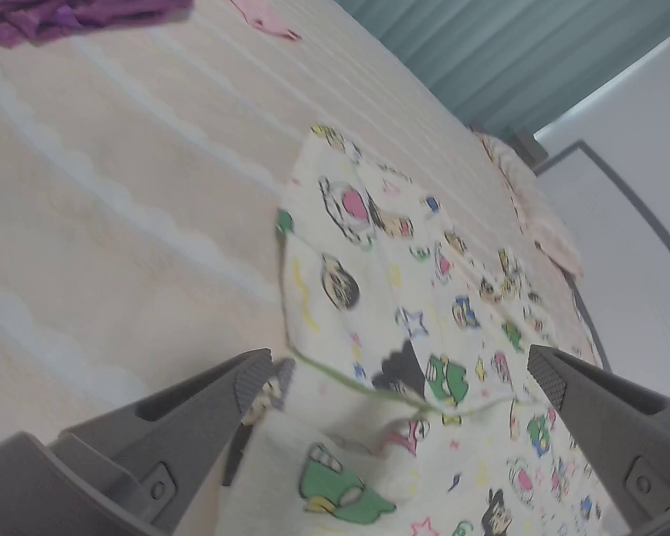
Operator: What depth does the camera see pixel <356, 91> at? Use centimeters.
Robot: 38.9 centimeters
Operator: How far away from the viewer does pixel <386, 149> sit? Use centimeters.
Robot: 34.6 centimeters
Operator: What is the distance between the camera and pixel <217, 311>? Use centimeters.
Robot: 13.9 centimeters
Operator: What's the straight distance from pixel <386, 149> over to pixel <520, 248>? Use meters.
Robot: 0.461 meters
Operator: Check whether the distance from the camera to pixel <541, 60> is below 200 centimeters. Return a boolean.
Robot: true
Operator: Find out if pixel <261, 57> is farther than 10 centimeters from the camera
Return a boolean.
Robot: true
